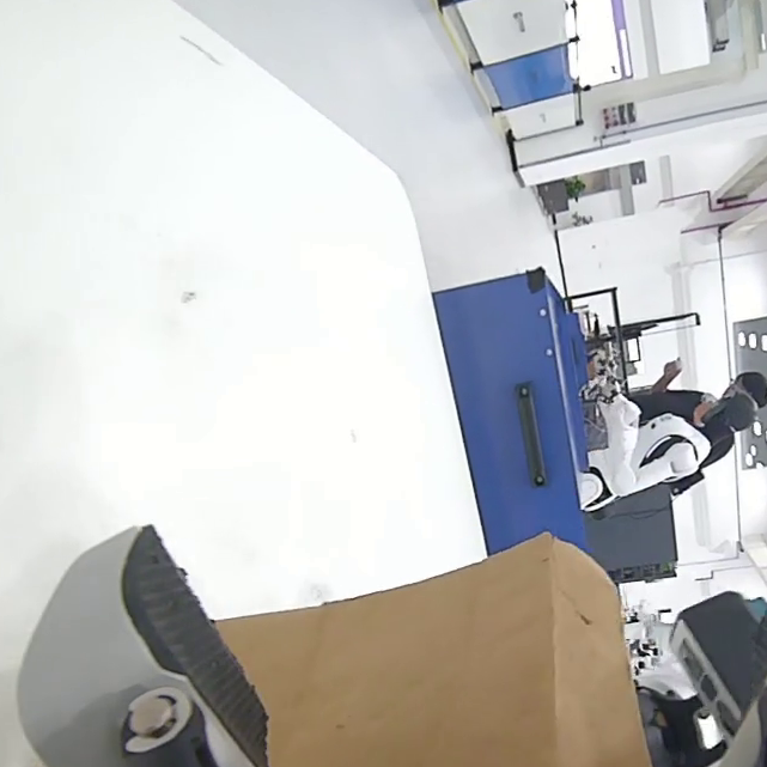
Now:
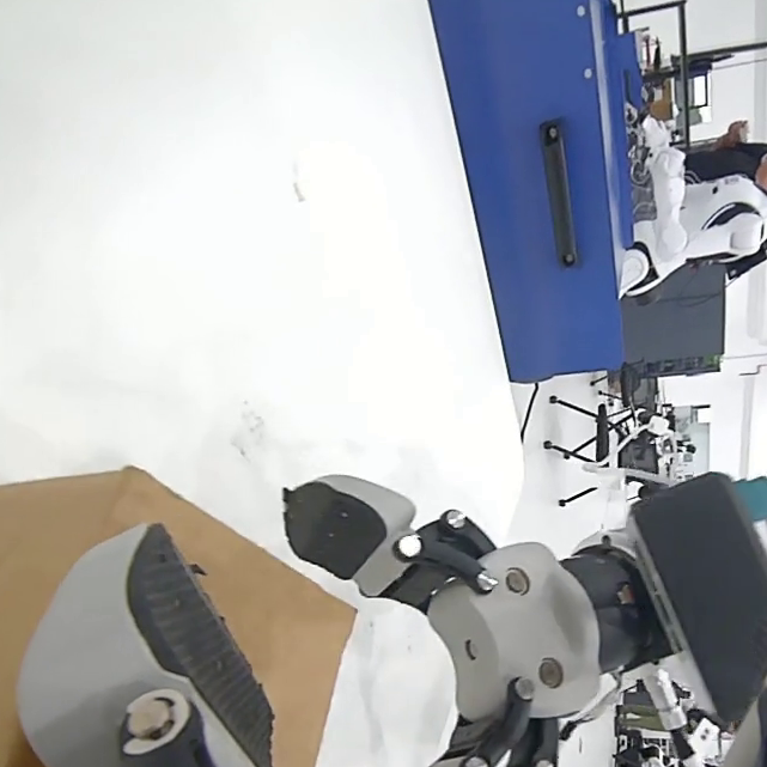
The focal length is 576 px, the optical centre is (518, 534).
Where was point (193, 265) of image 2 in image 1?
[290, 483]
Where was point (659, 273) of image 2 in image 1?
[613, 492]
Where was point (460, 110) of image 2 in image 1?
[453, 376]
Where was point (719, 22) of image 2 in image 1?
[644, 300]
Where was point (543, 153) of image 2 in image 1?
[518, 406]
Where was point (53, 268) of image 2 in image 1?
[217, 482]
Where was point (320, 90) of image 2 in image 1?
[368, 370]
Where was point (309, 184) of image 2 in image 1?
[359, 431]
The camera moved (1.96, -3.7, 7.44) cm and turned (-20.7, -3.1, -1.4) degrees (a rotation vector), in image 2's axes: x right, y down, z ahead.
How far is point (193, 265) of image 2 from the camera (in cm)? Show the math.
Match in image 1: (290, 483)
Lens distortion: too large to triangulate
Estimated depth ≈ 22.0 cm
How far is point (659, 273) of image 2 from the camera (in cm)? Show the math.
Match in image 1: (613, 492)
Lens distortion: small
Corrected for the turn = (613, 492) rotated by (20.7, 3.1, 1.4) degrees = (661, 268)
Shift in y = 268 - 273 = -5 px, too small to triangulate
Estimated depth ≈ 229.2 cm
